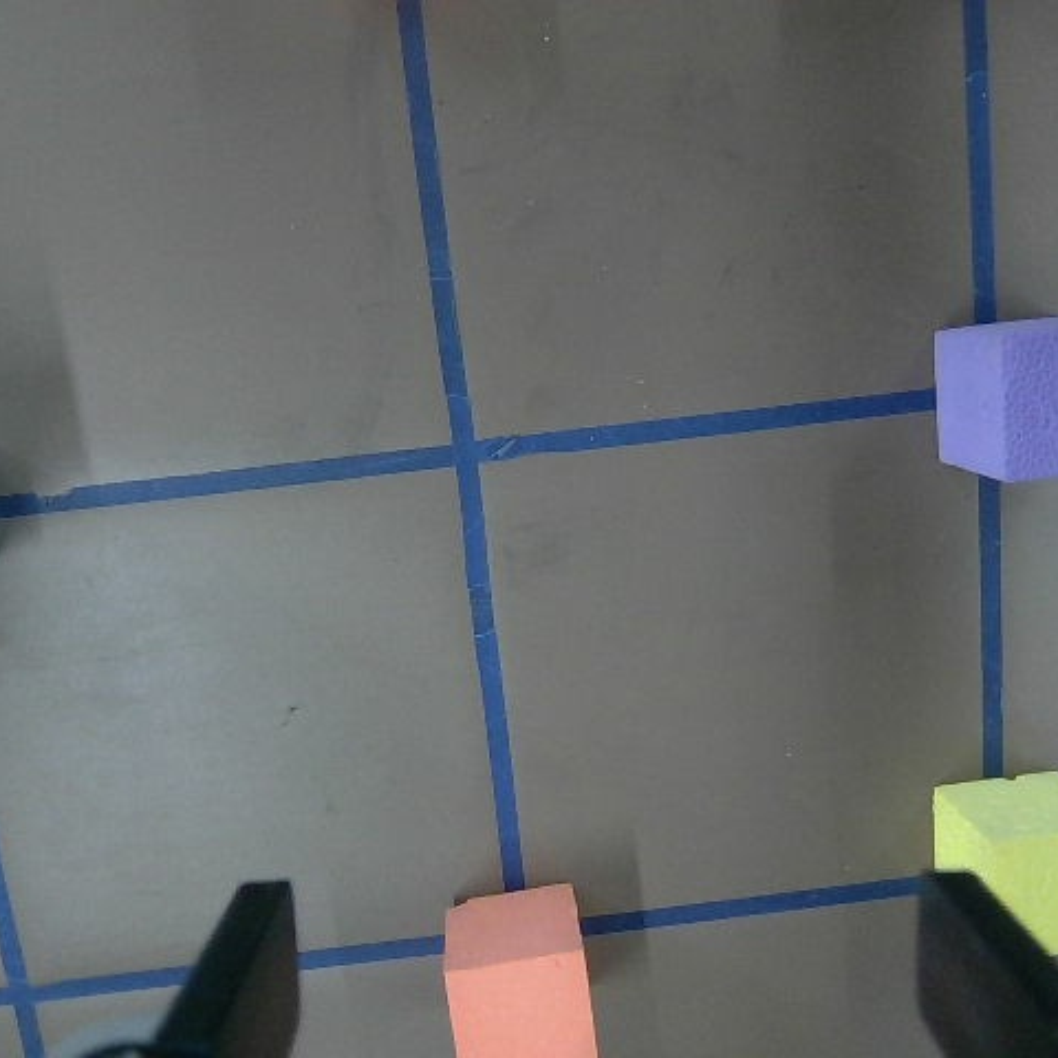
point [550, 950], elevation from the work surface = 2.2 inches
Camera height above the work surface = 18.0 inches
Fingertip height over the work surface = 12.3 inches
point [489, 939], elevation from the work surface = 1.5 inches
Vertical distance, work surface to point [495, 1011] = 2.4 inches
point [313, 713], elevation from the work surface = 0.0 inches
